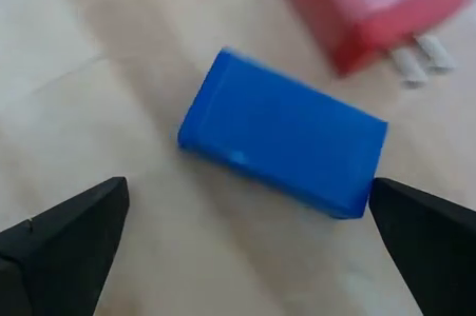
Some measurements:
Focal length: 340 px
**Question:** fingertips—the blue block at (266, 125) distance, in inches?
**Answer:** 1.0 inches

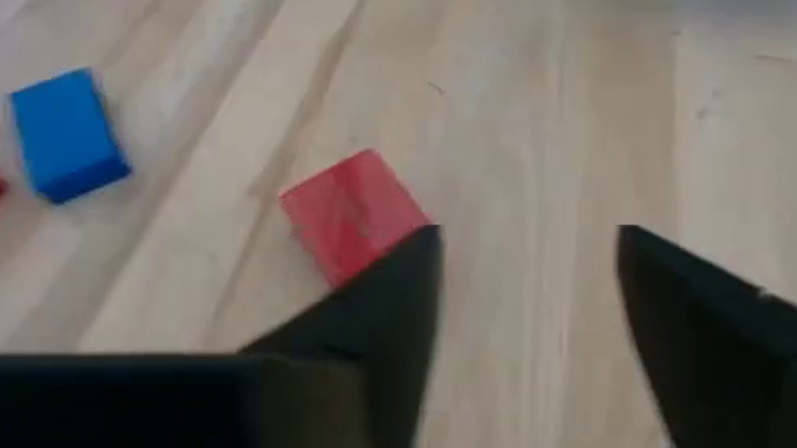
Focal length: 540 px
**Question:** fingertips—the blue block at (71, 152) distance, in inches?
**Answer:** 9.0 inches

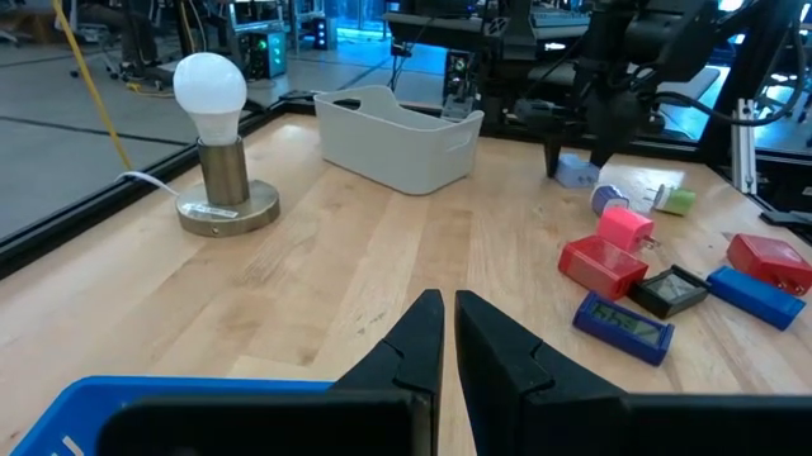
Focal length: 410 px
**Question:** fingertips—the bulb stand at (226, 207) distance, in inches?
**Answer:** 13.9 inches

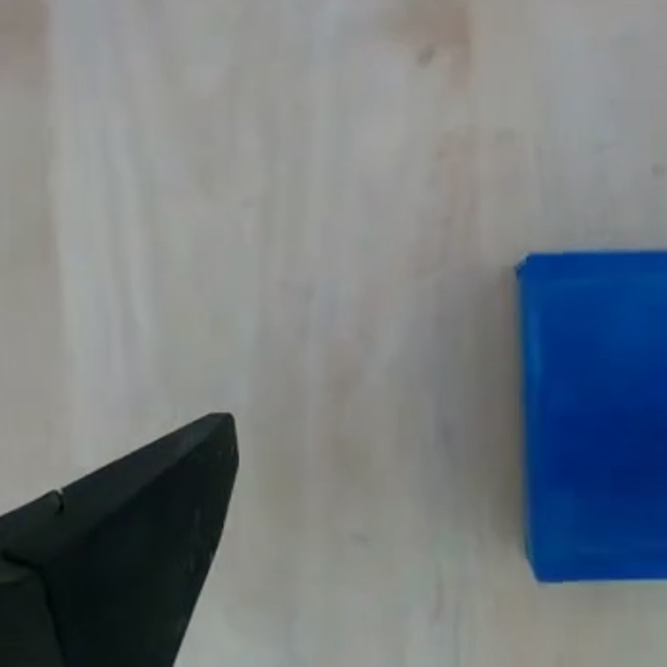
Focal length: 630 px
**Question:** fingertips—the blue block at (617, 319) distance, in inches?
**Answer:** 1.3 inches

